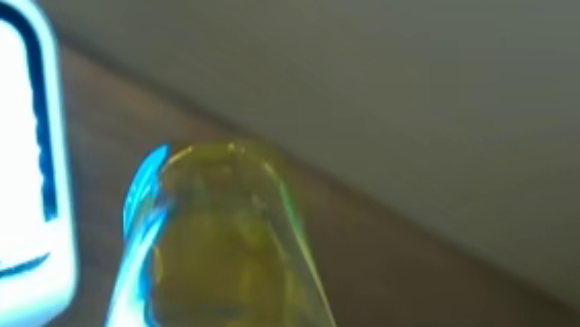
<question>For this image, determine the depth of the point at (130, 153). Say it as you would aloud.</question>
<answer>Three hundred thirty-two millimetres.</answer>
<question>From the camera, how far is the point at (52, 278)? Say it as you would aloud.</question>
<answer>Two hundred nine millimetres.</answer>
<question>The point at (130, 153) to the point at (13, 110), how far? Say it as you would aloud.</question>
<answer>One hundred thirty-three millimetres.</answer>
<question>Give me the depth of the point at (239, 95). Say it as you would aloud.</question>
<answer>Three hundred sixty-six millimetres.</answer>
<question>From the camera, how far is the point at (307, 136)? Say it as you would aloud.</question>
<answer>Four hundred three millimetres.</answer>
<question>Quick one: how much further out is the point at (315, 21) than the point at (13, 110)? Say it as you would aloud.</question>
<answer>One hundred thirteen millimetres.</answer>
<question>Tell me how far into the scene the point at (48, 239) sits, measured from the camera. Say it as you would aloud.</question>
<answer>Two hundred eight millimetres.</answer>
